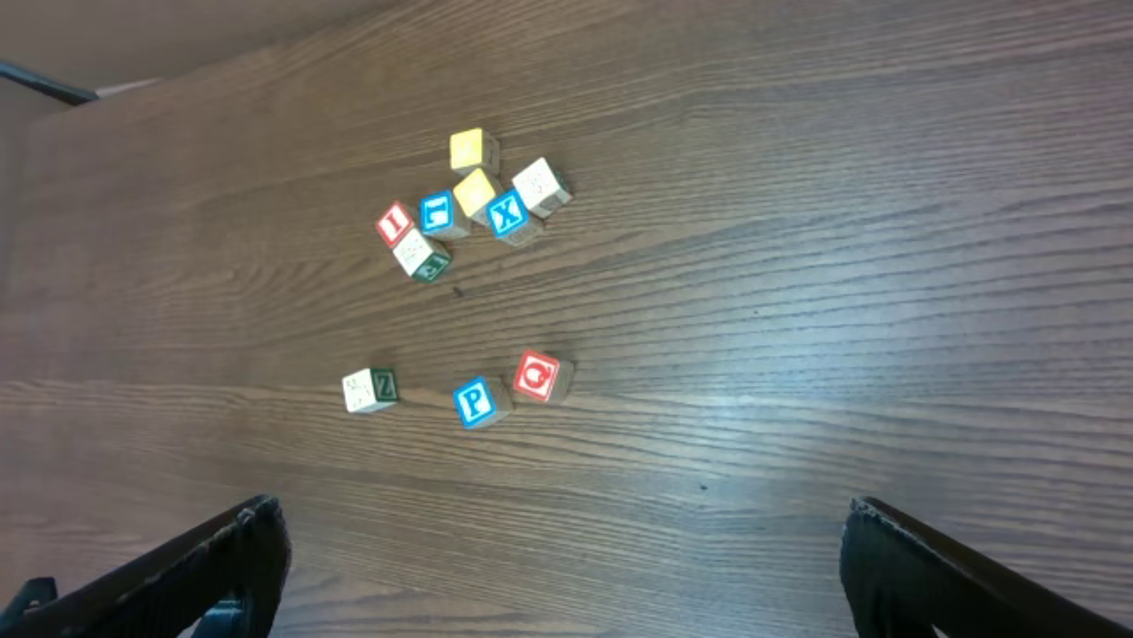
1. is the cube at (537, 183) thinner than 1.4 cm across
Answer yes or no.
no
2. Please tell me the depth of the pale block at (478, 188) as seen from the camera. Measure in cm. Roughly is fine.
~45 cm
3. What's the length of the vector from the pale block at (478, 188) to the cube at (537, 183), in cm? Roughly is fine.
~5 cm
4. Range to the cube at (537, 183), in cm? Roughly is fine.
~43 cm
